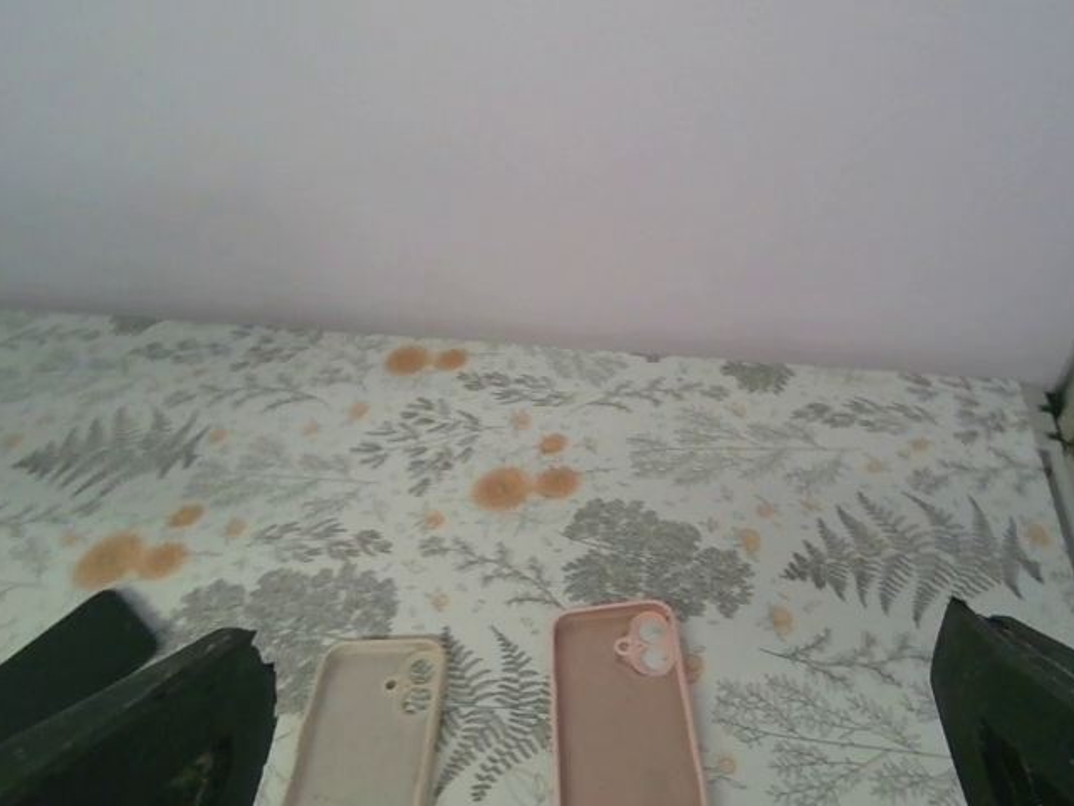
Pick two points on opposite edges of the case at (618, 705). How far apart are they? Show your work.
Real span ≈ 7.7 cm
Edge pixels: (552, 709), (689, 702)
Span in pixels = √((689 - 552)² + (709 - 702)²) = 137 px
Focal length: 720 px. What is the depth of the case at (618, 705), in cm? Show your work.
Depth = focal length · real span / span in pixels = 720 · 7.7 / 137 = 40.5 cm
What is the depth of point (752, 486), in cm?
50.5
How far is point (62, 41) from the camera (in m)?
0.53
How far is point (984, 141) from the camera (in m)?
0.44
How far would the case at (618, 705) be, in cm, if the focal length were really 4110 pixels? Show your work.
Depth = focal length · real span / span in pixels = 4110 · 7.7 / 137 = 231.0 cm
